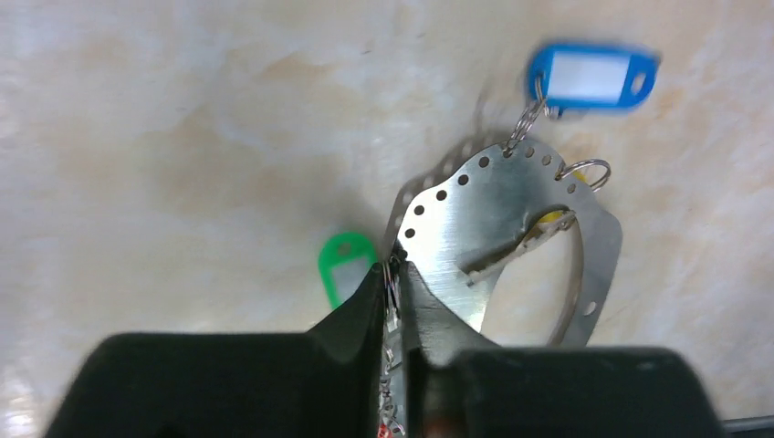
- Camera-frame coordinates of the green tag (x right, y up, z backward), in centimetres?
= [-1.7, -1.3, -14.7]
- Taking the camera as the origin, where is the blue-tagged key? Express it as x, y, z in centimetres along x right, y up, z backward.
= [7.1, 5.2, -14.3]
